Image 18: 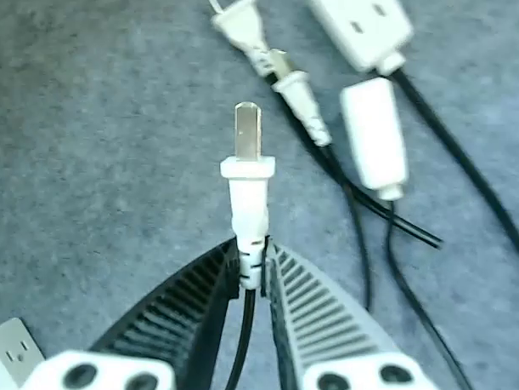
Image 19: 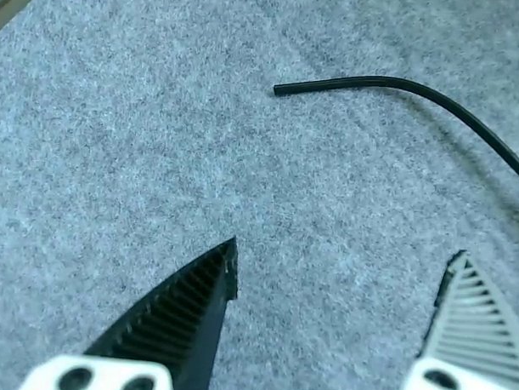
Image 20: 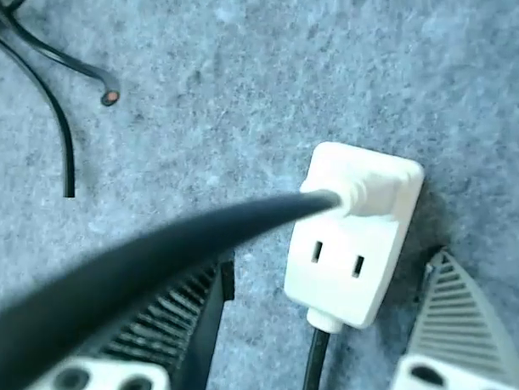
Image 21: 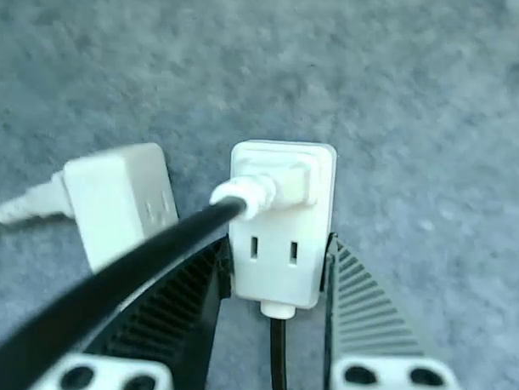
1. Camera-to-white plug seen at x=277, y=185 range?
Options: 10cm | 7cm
10cm
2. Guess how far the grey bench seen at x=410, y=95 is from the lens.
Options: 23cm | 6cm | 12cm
12cm
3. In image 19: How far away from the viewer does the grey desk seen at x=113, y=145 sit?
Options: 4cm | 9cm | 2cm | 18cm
18cm
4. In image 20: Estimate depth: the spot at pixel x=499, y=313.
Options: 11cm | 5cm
11cm
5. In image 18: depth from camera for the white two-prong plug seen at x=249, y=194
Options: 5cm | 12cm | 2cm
12cm
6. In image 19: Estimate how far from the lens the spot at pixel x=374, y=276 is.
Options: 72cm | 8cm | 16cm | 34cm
16cm
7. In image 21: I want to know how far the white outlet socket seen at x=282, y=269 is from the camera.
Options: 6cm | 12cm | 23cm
12cm
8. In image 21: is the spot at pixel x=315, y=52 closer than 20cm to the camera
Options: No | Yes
Yes
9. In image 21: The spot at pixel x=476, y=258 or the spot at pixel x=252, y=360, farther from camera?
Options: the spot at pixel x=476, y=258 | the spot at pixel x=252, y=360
the spot at pixel x=252, y=360
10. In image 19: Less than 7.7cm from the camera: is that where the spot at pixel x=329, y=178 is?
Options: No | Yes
No
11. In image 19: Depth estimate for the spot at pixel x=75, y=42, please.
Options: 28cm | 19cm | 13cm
19cm
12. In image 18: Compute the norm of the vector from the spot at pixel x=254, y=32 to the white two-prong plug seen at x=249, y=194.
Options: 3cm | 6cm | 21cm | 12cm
12cm
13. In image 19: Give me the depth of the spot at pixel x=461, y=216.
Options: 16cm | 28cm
16cm
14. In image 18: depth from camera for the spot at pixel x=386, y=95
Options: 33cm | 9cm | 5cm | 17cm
17cm
